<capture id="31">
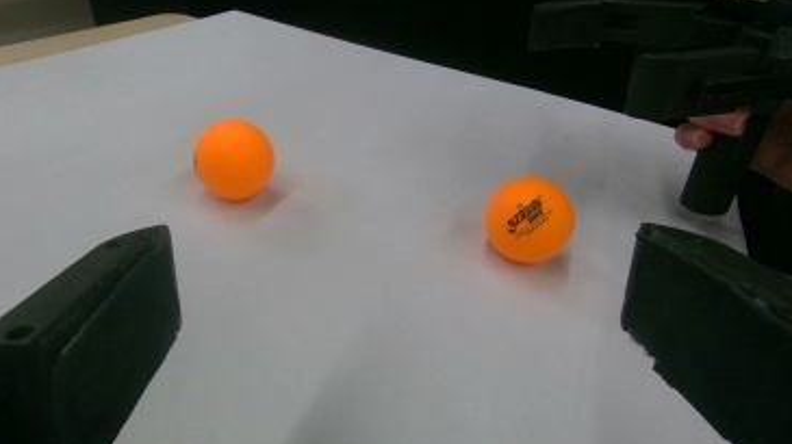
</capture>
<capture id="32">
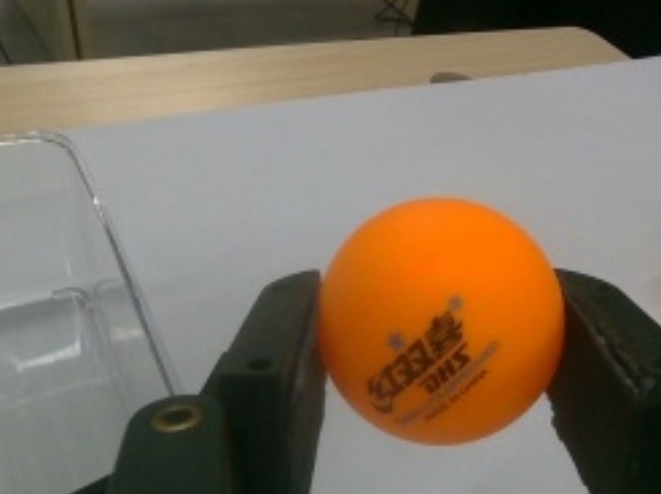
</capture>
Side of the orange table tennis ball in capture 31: right.
